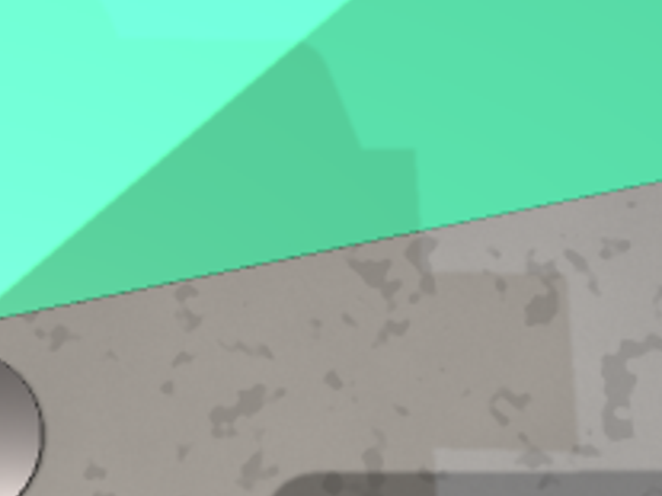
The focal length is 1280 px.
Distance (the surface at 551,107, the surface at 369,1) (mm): 31
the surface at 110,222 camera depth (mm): 185
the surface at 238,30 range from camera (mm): 195
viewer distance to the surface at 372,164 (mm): 191
